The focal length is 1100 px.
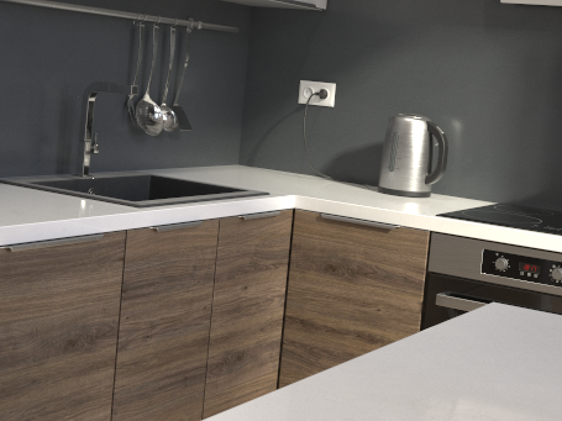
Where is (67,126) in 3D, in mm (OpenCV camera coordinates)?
(-643, -254, 3304)

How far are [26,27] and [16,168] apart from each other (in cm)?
40

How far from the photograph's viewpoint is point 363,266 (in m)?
3.23

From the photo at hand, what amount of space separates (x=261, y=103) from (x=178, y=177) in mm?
667

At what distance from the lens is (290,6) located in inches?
153

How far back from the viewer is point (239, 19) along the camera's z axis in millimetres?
4005

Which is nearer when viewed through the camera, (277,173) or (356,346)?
(356,346)

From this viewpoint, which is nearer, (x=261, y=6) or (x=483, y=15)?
(x=483, y=15)

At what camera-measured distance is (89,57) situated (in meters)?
3.34

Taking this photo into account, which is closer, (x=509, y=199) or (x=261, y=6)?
(x=509, y=199)

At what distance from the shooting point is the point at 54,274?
2.46m

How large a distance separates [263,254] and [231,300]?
0.63 feet

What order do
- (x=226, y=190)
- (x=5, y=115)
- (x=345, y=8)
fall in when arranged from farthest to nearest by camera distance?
(x=345, y=8), (x=226, y=190), (x=5, y=115)

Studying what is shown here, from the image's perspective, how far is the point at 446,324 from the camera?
176 cm

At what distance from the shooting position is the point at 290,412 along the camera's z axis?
1241 millimetres

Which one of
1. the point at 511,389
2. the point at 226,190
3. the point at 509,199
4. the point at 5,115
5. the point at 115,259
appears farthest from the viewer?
the point at 509,199

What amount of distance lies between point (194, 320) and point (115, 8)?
1067 mm

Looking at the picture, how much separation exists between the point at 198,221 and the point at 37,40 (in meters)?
0.75

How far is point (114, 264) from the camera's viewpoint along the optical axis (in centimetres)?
263

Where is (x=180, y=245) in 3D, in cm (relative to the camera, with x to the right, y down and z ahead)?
(-26, 9, 286)

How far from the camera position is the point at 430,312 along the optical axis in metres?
3.13

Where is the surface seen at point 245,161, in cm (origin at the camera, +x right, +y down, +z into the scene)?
(-13, -19, 413)

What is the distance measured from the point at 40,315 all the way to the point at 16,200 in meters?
0.38
